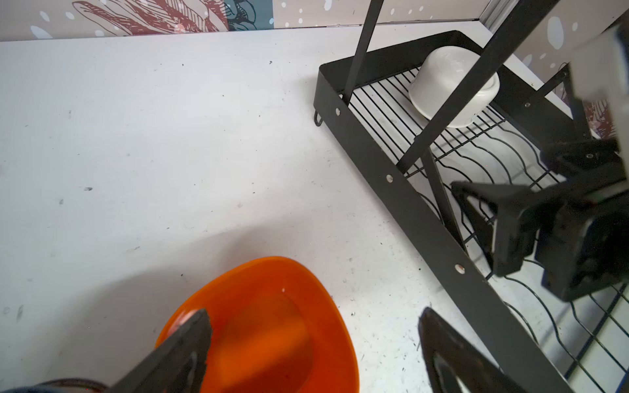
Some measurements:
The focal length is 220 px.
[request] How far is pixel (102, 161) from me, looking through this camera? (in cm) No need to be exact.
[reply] ~25 centimetres.
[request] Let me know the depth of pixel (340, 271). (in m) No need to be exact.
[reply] ~0.23 metres.
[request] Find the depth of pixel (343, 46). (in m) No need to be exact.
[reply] ~0.42 metres.
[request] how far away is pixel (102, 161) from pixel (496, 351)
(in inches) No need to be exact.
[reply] ~17 inches.
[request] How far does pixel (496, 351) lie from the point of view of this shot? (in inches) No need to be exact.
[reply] ~8 inches.
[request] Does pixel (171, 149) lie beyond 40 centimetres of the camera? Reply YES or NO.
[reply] NO.
